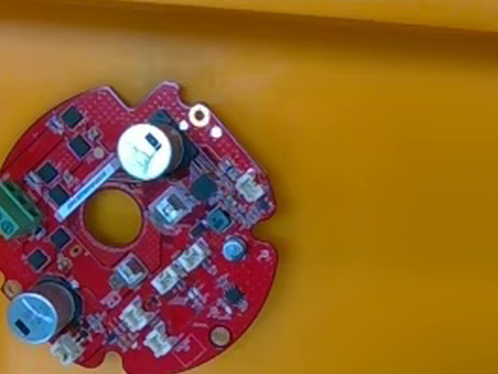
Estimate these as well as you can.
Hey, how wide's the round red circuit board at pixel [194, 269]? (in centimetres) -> Roughly 9.1 cm.
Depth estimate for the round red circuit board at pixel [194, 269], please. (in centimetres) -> Roughly 23.4 cm.
